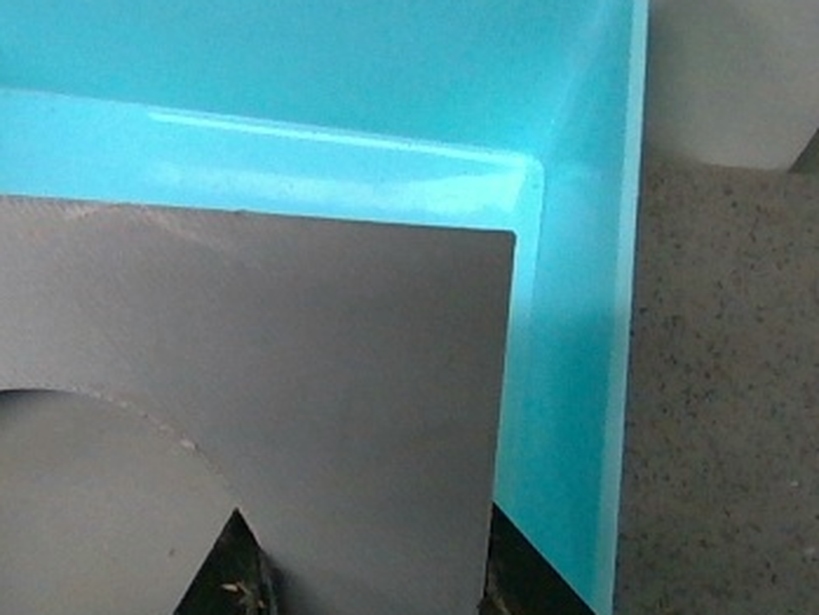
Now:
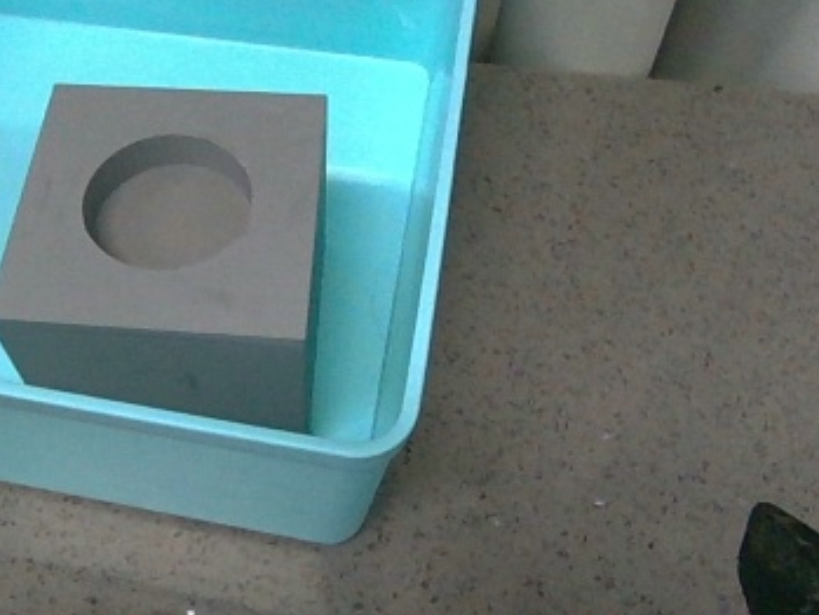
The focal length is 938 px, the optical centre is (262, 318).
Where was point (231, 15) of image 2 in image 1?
[313, 104]
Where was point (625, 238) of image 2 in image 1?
[773, 389]
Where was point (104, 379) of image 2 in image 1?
out of view
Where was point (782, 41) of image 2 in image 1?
out of view
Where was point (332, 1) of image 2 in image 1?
[432, 95]
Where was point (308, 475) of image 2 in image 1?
out of view
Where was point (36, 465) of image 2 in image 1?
out of view
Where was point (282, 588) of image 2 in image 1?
out of view
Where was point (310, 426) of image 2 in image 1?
out of view
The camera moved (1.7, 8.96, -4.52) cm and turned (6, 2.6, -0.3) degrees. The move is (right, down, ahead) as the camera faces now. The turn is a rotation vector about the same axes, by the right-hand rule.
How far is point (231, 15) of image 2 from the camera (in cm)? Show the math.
In image 1: (313, 104)
Lens distortion: small
With the camera's turn undone = (313, 104) rotated by (-6, -2.6, 0.3) degrees = (271, 206)
Shift in y = 206 - 15 = 191 px
Pixels from centre = 206 - 318 = -112 px
Depth = (focal length * move down - pixels from centre * move ahead) / shift = (938 * 8.96 - (-112) * (-4.52)) / 191 = (8404.48 - 506.24) / 191 = 7898.24 / 191 = 41.4 cm
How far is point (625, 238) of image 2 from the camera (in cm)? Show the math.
In image 1: (773, 389)
Lens distortion: small
With the camera's turn undone = (773, 389) rotated by (-6, -2.6, 0.3) degrees = (725, 489)
Shift in y = 489 - 238 = 251 px
Pixels from centre = 489 - 318 = 171 px
Depth = (focal length * move down - pixels from centre * move ahead) / shift = (938 * 8.96 - 171 * (-4.52)) / 251 = (8404.48 - (-772.92)) / 251 = 9177.4 / 251 = 36.6 cm
